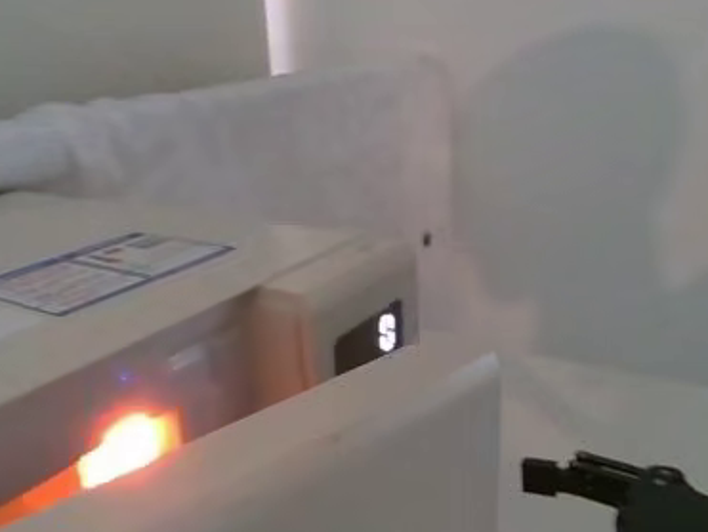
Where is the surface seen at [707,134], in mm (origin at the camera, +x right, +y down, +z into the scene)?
(376, -140, 864)

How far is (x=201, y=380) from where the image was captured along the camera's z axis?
0.854ft

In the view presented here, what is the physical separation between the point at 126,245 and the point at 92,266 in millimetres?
31

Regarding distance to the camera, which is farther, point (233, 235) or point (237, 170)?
point (237, 170)

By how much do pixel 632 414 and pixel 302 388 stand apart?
0.52 metres

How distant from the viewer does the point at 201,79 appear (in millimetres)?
869

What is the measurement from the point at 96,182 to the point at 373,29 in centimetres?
54.2

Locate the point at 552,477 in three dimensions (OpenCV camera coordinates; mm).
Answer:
(102, 110, 397)

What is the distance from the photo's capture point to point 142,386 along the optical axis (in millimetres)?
235

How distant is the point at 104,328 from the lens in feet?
0.79

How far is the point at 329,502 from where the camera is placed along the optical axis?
0.18 m

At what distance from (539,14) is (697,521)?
2.256ft

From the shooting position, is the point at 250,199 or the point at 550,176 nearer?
the point at 250,199

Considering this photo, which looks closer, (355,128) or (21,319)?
(21,319)

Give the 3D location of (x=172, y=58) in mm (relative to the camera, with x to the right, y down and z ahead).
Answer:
(-198, -226, 820)

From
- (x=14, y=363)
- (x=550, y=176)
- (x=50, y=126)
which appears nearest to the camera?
(x=14, y=363)

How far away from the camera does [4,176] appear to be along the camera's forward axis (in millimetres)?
463

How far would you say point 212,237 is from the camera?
0.34 meters

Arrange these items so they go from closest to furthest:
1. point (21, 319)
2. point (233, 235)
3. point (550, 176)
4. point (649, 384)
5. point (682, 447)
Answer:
point (21, 319) → point (233, 235) → point (682, 447) → point (649, 384) → point (550, 176)

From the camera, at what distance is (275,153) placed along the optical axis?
714 millimetres

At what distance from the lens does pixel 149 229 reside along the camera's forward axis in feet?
1.19

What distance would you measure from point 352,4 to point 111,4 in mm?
343

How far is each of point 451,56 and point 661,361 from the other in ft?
1.48
